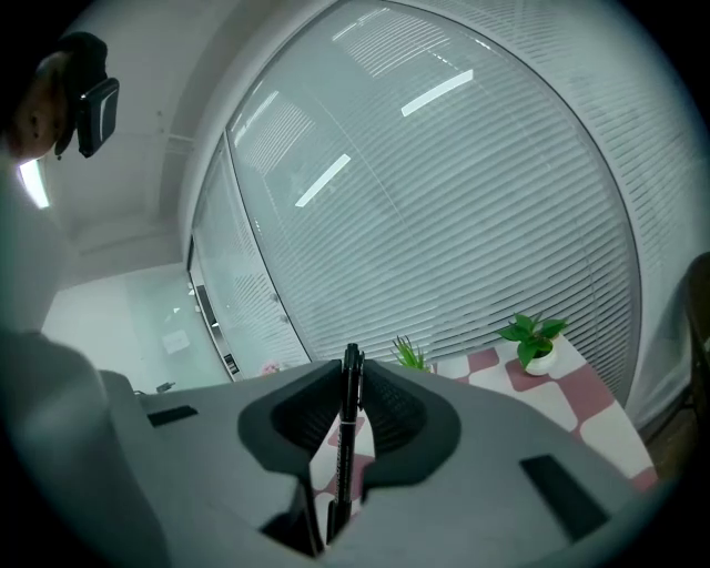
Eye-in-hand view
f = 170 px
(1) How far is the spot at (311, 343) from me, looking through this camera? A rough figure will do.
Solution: about 25 in
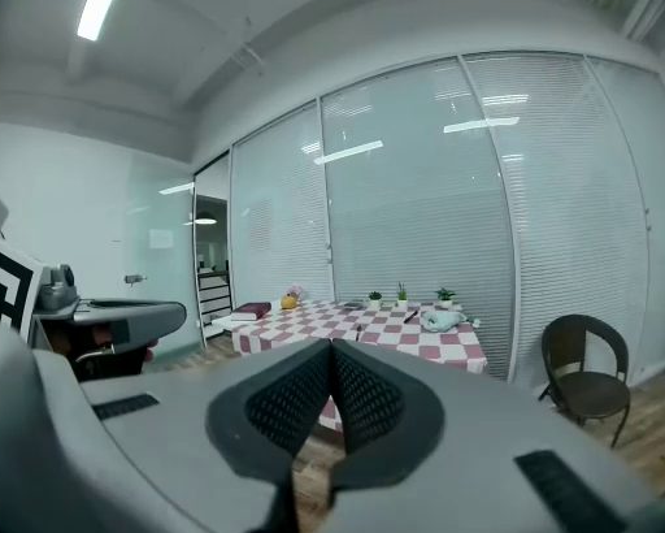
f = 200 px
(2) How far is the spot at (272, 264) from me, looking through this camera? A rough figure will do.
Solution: about 60 in
